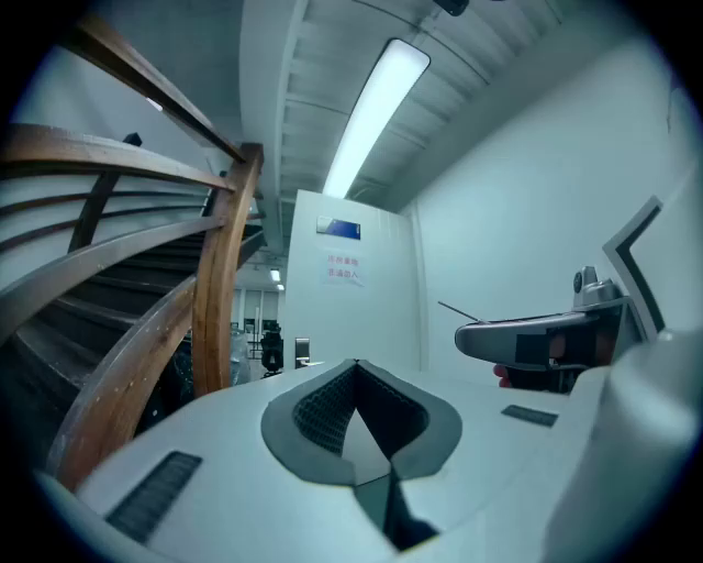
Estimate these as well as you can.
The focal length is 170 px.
**Question:** If I'm looking through this camera, how far away is pixel x=293, y=162? [metres] Reply in plain English.
**Answer:** It's 1.2m away.

**Question:** If I'm looking through this camera, how far away is pixel x=375, y=178? [metres] Reply in plain English.
**Answer:** It's 1.5m away.

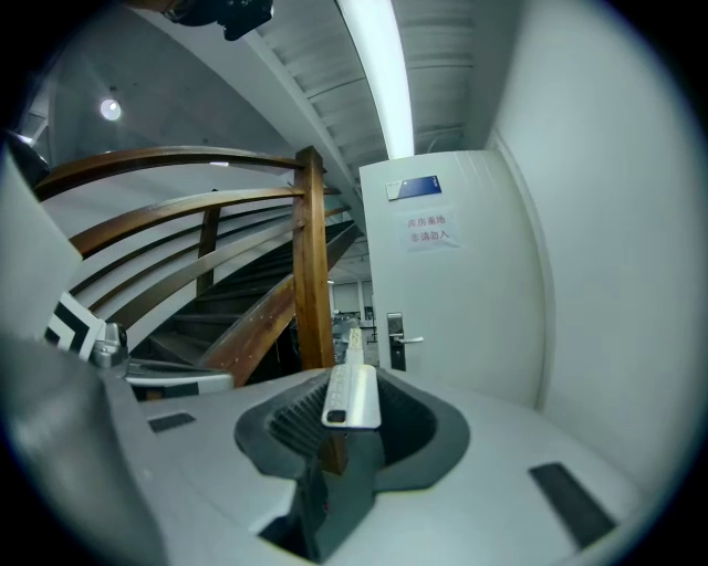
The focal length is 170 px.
**Question:** If I'm looking through this camera, how far away is pixel x=477, y=148? [metres] Reply in plain English.
**Answer:** It's 0.8m away.

**Question:** If I'm looking through this camera, how far away is pixel x=278, y=171? [metres] Reply in plain English.
**Answer:** It's 2.2m away.

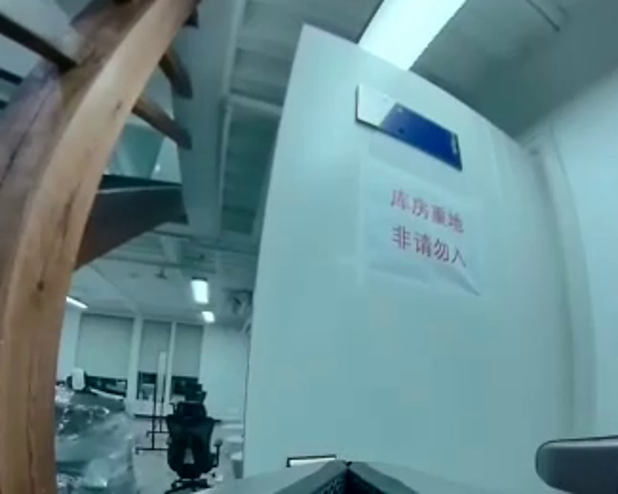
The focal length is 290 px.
**Question:** If I'm looking through this camera, how far away is pixel x=341, y=232? [metres] Reply in plain English.
**Answer:** It's 0.4m away.

**Question:** If I'm looking through this camera, how far away is pixel x=375, y=266? [metres] Reply in plain English.
**Answer:** It's 0.4m away.

